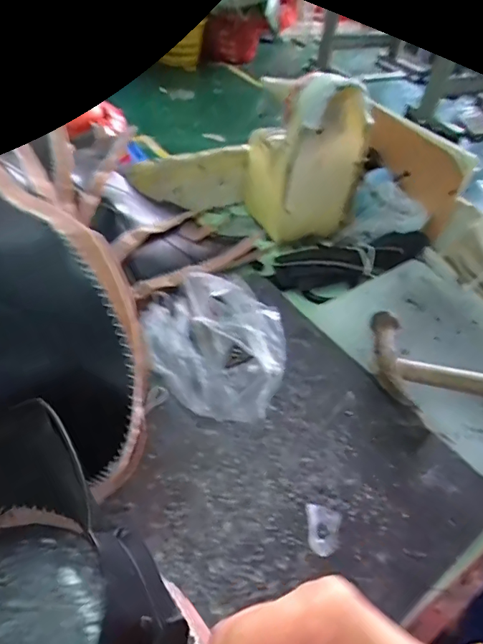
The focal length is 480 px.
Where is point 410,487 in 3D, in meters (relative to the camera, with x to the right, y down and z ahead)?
(0.138, 0.135, 0.391)

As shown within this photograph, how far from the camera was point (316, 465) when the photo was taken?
0.393 meters

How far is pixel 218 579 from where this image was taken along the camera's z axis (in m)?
0.322

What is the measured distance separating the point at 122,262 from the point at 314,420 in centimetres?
24.2

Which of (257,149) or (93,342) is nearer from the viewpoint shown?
(93,342)

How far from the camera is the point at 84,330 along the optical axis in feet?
0.948

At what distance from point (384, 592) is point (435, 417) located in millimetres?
162

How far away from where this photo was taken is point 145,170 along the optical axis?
1.928ft

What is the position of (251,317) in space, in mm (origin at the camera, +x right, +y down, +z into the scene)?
(9, -4, 427)

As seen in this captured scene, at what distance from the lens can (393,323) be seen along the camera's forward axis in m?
0.487

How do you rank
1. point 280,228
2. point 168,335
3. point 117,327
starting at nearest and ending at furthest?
point 117,327, point 168,335, point 280,228

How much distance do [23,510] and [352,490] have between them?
0.240 m

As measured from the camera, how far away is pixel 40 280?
287mm

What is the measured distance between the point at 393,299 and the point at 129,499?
1.203ft

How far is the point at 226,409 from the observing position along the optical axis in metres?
0.405

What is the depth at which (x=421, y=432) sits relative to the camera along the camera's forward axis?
41.4 centimetres

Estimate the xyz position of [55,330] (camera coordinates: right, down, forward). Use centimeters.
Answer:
(-11.2, 0.5, 28.9)

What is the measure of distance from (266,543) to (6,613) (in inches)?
6.72

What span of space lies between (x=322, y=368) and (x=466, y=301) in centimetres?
22.8

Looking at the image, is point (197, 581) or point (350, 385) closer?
point (197, 581)

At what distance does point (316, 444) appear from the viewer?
0.407 m

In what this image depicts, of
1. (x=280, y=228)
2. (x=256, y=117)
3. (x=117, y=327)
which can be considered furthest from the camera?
(x=256, y=117)

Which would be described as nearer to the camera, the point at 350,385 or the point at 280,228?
the point at 350,385
